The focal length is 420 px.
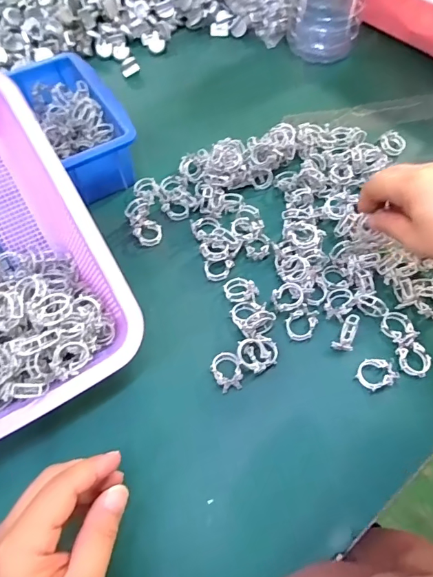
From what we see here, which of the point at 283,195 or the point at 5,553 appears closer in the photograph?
the point at 5,553

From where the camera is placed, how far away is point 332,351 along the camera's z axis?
38.3cm

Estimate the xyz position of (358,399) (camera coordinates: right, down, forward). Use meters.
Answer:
(0.121, 0.094, 0.359)

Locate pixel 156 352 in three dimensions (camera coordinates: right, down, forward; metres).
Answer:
(-0.053, 0.056, 0.378)

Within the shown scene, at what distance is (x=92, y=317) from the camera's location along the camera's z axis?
327 millimetres

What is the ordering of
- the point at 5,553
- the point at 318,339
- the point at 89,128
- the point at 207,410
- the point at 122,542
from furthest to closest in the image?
the point at 89,128, the point at 318,339, the point at 207,410, the point at 122,542, the point at 5,553

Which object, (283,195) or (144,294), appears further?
(283,195)

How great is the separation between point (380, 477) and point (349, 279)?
17.4 centimetres

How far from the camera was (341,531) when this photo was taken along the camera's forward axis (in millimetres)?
313

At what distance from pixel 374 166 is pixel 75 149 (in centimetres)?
32.9

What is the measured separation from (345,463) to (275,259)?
19.3 cm

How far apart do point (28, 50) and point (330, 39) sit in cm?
41.4

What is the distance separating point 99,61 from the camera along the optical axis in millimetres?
595

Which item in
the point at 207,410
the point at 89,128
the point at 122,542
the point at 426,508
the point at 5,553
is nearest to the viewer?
the point at 5,553

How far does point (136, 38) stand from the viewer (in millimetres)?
611

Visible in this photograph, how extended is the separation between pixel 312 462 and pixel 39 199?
0.330 metres

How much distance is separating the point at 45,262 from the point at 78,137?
0.172 m

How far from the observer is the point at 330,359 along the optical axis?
379 millimetres

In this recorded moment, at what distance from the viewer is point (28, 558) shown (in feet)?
0.751

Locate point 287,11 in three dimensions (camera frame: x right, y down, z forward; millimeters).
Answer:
(103, -403, 602)

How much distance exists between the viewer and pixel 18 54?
1.822 feet

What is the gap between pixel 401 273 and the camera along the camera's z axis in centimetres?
38.9
